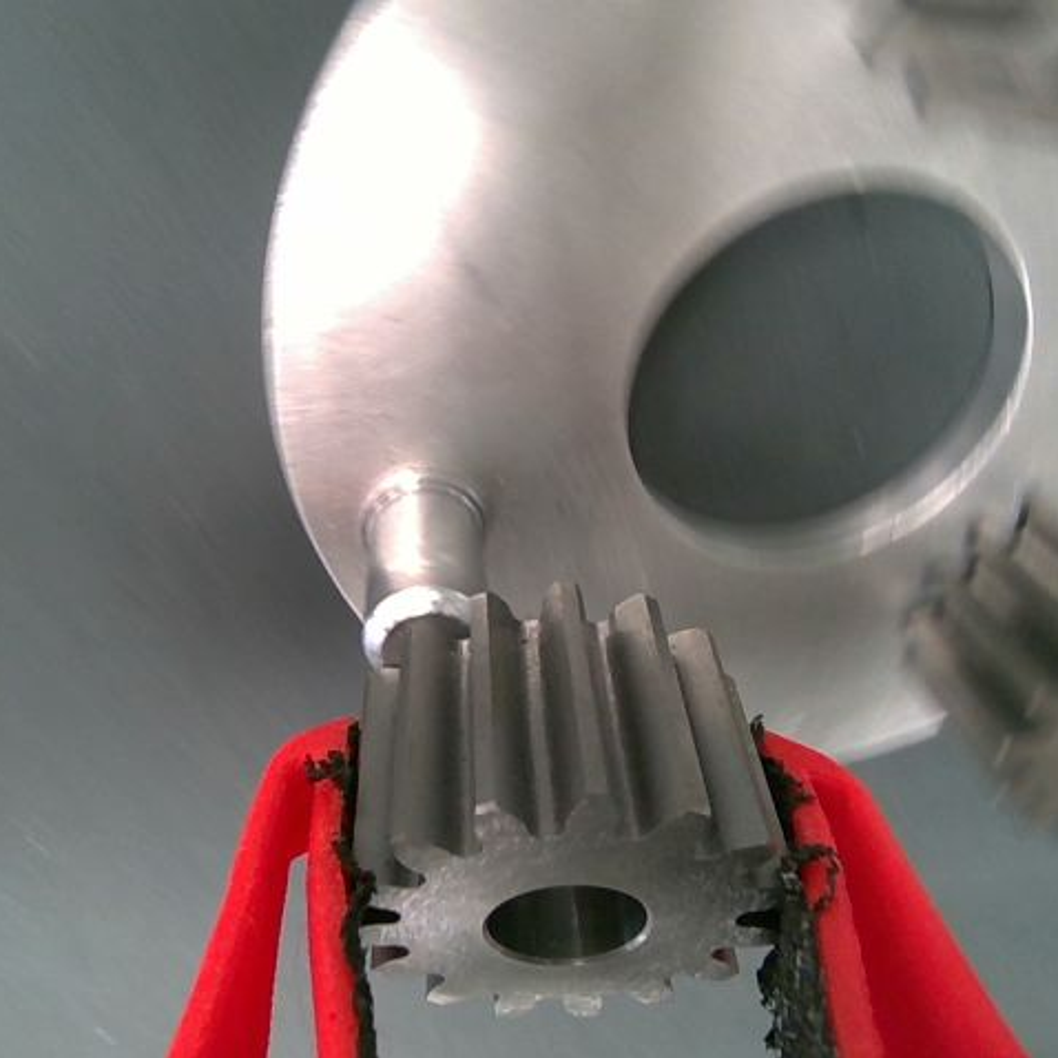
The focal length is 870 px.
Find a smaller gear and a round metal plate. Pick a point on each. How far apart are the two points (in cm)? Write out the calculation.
Smaller gear: pixel (1034, 647), depth ~ 11.6 cm
Round metal plate: pixel (514, 175), depth ~ 9.5 cm
Gap across the image ~ 9.1 cm
Depth gap = 11.6 - 9.5 = 2.1 cm
Distance = sqrt(gap across the image**2 + depth gap**2) = sqrt(9.1**2 + 2.1**2) = 9.3 cm
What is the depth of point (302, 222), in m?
0.098
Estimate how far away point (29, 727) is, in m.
0.136
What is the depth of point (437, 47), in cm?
8.9
